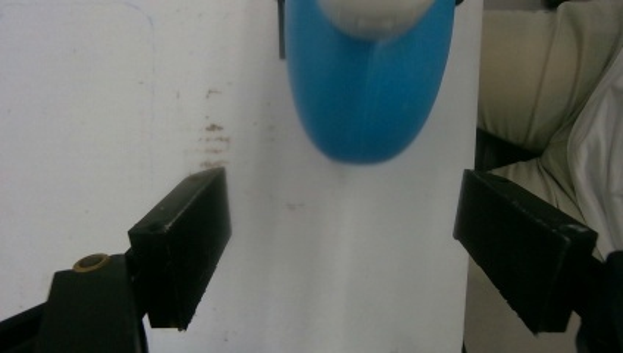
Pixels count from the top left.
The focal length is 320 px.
Report the depth value at the spot at (185,13). Answer in a sentence.
Answer:
From the lens, the spot at (185,13) is about 29.8 centimeters away.
In this picture, how far from the camera is the spot at (420,337)? Answer in a sentence.
Answer:
From the lens, the spot at (420,337) is about 29.1 centimeters away.
Tell me the distance from the camera to the spot at (520,111). Answer in a sentence.
Answer:
In this image, the depth of the spot at (520,111) is roughly 41.4 centimeters.
For this image, determine the depth of the spot at (141,58). Answer in a sentence.
Answer:
The z-distance from the camera to the spot at (141,58) is 30.3 centimeters.
